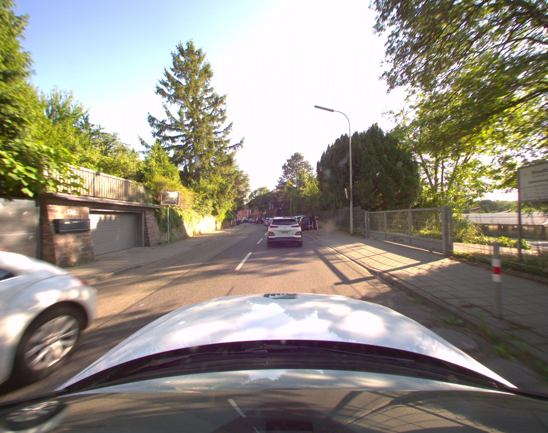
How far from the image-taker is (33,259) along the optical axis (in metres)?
2.18

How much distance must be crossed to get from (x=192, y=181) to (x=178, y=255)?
18220mm

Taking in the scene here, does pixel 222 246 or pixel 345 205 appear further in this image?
pixel 345 205

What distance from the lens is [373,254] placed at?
7698 millimetres

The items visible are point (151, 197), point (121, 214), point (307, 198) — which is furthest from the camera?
point (307, 198)

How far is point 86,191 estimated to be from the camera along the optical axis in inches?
320

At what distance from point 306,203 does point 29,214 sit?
27817 mm

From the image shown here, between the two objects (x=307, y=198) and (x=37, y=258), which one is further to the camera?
(x=307, y=198)

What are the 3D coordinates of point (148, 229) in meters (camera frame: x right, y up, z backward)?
(-7.38, -0.79, -11.71)

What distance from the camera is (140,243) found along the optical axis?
37.7 ft

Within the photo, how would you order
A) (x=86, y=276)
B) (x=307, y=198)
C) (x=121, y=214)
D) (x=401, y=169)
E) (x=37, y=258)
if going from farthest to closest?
(x=307, y=198) > (x=401, y=169) > (x=121, y=214) > (x=86, y=276) > (x=37, y=258)

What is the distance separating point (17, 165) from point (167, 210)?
29.6 feet

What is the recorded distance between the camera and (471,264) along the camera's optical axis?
5284mm

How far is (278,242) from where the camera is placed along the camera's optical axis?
1025 centimetres

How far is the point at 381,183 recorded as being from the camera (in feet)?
46.2

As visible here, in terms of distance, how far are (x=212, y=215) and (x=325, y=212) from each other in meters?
13.7

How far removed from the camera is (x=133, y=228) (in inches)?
444

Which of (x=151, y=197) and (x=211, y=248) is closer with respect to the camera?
(x=211, y=248)

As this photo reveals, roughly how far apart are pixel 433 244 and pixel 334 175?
38.6 feet

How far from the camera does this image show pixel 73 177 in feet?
20.5

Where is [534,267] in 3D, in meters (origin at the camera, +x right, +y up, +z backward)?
(5.40, -1.08, -4.31)

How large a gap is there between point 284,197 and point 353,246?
43.2m

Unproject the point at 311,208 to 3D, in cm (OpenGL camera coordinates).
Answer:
(547, 103, -3338)
